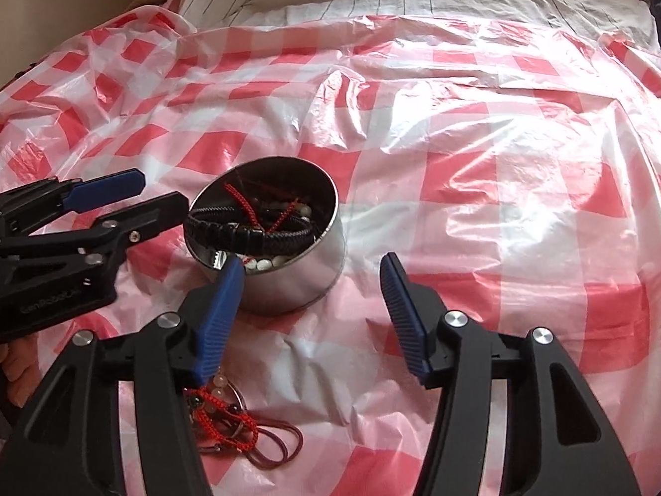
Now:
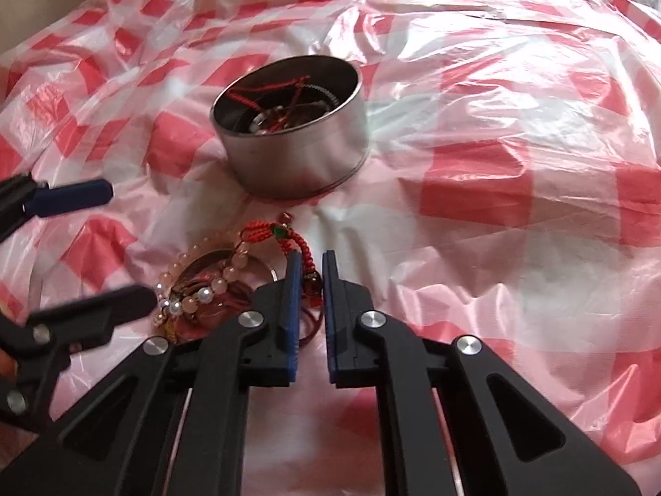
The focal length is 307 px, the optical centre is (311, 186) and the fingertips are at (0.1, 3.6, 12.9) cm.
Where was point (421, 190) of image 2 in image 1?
[387, 332]
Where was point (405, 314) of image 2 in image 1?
[363, 438]
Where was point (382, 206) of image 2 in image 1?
[349, 347]
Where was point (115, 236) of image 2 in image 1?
[103, 333]
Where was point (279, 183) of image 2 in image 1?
[253, 305]
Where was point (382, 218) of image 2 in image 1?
[348, 357]
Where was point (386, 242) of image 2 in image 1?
[351, 376]
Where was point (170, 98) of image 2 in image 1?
[146, 182]
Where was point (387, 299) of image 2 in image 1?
[349, 423]
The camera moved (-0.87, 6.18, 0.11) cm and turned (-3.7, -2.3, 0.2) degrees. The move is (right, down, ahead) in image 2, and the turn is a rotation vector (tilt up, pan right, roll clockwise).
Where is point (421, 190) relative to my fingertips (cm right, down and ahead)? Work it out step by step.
Match in image 1: (387, 332)
Lens distortion: too large to triangulate
Depth by eye ≈ 14.3 cm
Right of the camera ≈ 5.4 cm
Down from the camera ≈ 0.2 cm
From the fingertips = (right, down, depth) − fingertips = (5.4, 0.2, 14.3) − (0.1, 3.6, 12.9) = (5.3, -3.4, 1.4) cm
If I closed now, would that point be between the fingertips? no
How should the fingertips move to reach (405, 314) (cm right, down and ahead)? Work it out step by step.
Match in image 1: (363, 438)
Lens distortion: too large to triangulate
Depth by eye ≈ 11.7 cm
Right of the camera ≈ 4.0 cm
Down from the camera ≈ 5.4 cm
From the fingertips = (right, down, depth) − fingertips = (4.0, 5.4, 11.7) − (0.1, 3.6, 12.9) = (3.9, 1.8, -1.2) cm
If I closed now, would that point be between the fingertips? maybe
